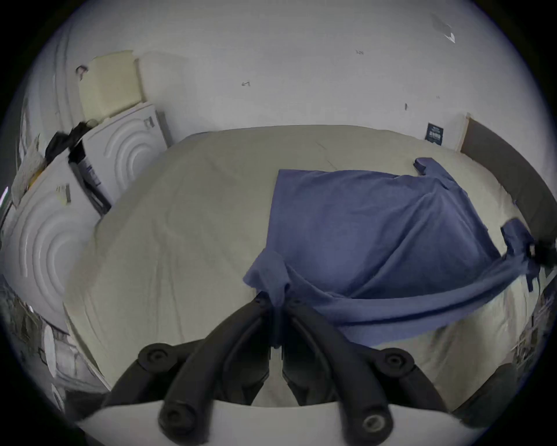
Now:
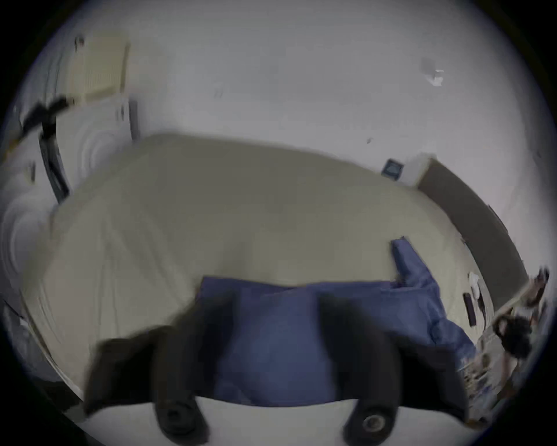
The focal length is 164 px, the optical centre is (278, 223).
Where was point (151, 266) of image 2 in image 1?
[215, 249]
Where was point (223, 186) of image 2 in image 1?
[276, 165]
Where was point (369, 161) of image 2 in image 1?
[409, 129]
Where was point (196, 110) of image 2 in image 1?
[226, 107]
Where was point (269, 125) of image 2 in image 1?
[302, 107]
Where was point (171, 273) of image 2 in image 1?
[239, 252]
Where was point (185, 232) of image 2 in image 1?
[247, 211]
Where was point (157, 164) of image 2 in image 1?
[202, 159]
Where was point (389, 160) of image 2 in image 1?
[428, 125]
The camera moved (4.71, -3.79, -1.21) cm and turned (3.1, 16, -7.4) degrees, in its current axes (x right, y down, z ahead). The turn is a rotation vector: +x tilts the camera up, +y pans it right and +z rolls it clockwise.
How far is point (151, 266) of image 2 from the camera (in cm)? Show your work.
Match in image 1: (215, 249)
Lens distortion: too large to triangulate
Depth by eye ~ 22.4 cm
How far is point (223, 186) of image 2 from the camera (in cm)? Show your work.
Match in image 1: (276, 165)
Lens distortion: small
Without the rotation = (276, 165) rotated by (-3.1, -16, 7.4) degrees = (237, 170)
Shift in y = 170 - 186 = -16 px
Pixels from centre = 170 - 223 = -53 px
Depth = (focal length * move down - pixels from centre * move ahead) / shift = (164 * (-3.79) - (-53) * (-1.21)) / (-16) = (-621.56 - 64.13) / (-16) = -685.69 / (-16) = 42.9 cm
